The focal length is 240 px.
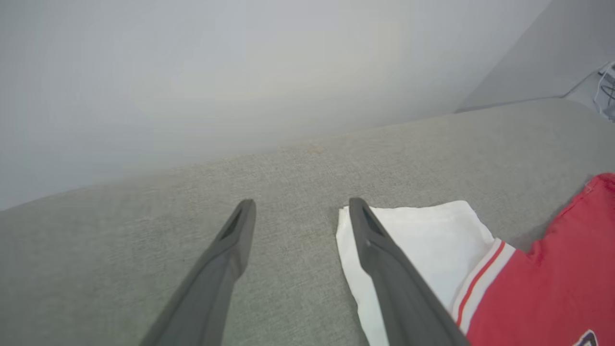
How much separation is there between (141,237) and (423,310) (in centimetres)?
22.2

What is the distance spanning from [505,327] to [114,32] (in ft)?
1.556

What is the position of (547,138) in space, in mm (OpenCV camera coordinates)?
(411, -44, 384)

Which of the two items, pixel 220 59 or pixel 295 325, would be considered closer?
pixel 295 325

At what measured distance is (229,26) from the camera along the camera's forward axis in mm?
281

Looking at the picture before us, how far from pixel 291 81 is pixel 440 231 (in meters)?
0.289

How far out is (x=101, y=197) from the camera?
21.9 centimetres

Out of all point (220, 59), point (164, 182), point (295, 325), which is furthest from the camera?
point (220, 59)

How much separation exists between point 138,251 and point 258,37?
27.2 cm

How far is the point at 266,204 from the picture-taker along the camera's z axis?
0.754ft

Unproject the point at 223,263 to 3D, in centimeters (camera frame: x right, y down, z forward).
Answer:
(-2.7, 3.2, 7.5)

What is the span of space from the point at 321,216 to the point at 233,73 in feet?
0.788

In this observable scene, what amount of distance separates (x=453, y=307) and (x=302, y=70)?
34.0 centimetres

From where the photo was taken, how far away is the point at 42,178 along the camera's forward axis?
0.340 metres

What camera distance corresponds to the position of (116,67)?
0.280 meters

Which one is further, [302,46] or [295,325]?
[302,46]

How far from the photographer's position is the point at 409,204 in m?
0.249

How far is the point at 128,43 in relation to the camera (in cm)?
26.4

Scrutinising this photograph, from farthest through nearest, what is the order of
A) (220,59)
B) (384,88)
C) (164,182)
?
(384,88), (220,59), (164,182)

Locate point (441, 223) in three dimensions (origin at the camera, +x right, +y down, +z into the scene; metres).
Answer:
(0.137, 0.060, 0.235)

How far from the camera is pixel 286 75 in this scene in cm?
36.0

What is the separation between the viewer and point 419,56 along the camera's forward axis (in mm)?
408
